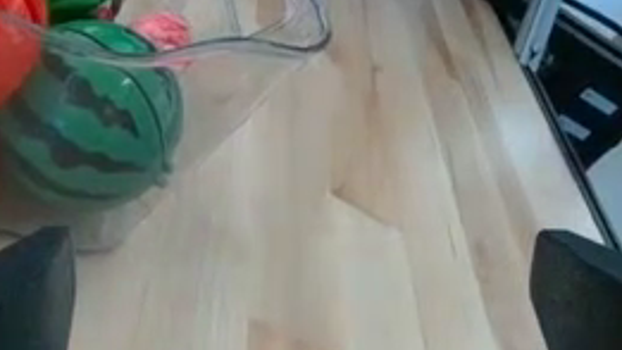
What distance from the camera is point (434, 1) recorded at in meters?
0.498

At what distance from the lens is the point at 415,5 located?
1.553 feet

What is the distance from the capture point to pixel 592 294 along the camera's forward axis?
0.316 ft

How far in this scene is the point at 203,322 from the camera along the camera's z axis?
230mm

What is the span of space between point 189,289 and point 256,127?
8.8 cm

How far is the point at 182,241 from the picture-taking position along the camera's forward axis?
0.243 meters

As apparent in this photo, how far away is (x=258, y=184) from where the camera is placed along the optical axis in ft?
0.926

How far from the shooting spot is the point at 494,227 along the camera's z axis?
364mm

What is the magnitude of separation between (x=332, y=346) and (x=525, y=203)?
17.6cm

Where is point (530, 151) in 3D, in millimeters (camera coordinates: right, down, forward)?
(119, -14, 439)

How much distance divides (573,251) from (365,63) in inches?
11.59

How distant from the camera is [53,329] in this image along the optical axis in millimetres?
94

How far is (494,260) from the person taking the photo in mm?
347

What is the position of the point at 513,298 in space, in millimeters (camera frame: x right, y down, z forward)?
(84, 52, 338)

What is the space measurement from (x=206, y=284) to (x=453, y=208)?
151 millimetres

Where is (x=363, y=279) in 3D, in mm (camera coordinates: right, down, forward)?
(18, 38, 287)
